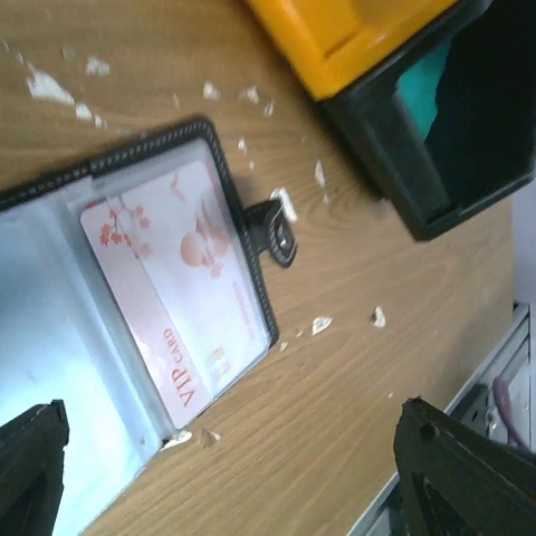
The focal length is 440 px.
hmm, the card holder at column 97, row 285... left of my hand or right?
Confirmed: left.
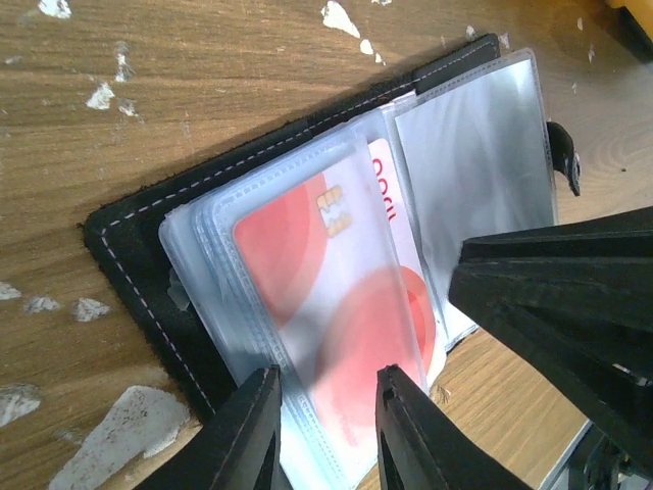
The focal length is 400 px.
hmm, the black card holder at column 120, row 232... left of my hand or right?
Confirmed: left.
